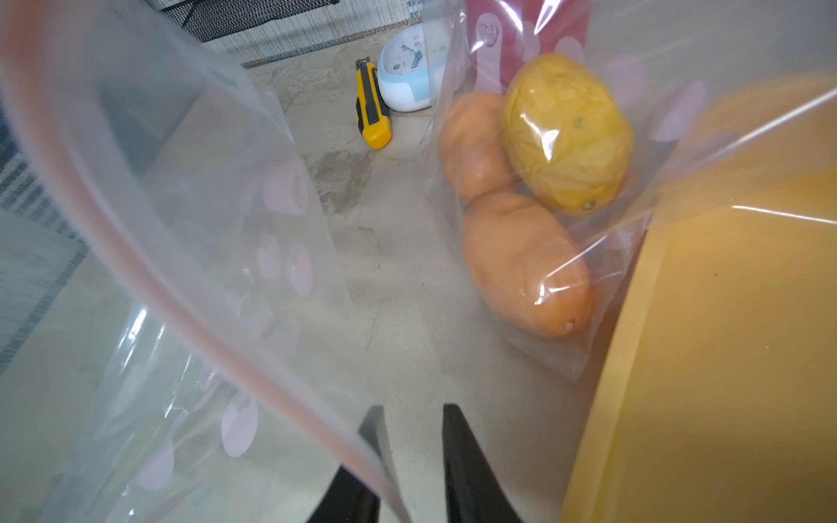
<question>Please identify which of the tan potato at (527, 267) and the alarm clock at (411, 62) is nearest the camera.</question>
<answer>It's the tan potato.</answer>
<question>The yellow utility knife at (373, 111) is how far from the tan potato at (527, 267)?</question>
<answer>Looks like 25.8cm.</answer>
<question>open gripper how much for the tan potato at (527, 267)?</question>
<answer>5.4cm</answer>
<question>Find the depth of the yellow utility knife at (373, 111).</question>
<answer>Its depth is about 32.4cm.</answer>
